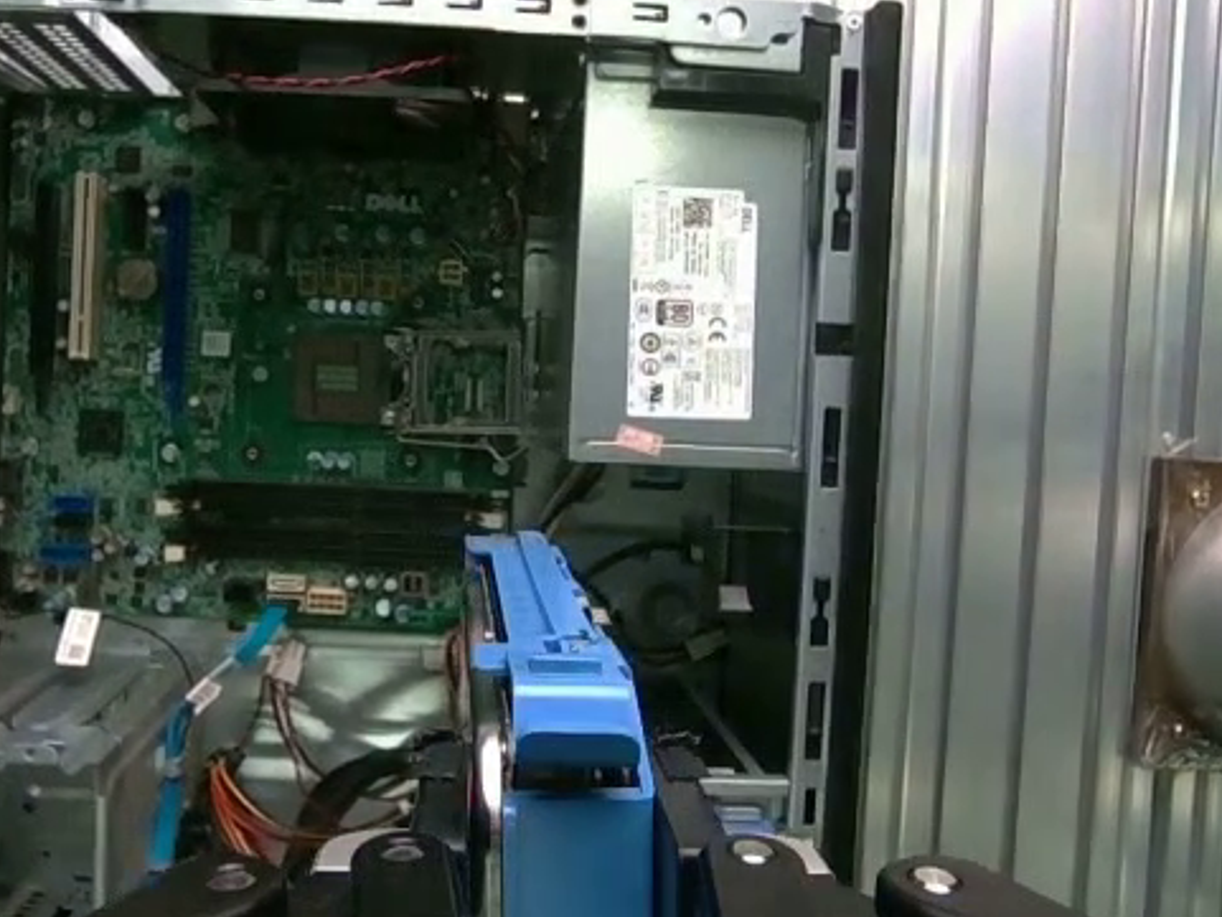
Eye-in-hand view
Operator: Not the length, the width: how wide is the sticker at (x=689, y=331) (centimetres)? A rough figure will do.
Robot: 4
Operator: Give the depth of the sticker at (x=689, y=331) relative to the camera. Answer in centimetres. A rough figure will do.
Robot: 34
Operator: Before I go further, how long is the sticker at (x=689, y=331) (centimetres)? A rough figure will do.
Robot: 8
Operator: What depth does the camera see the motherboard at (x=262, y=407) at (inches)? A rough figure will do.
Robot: 19
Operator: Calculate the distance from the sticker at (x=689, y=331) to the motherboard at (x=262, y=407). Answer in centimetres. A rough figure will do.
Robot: 22
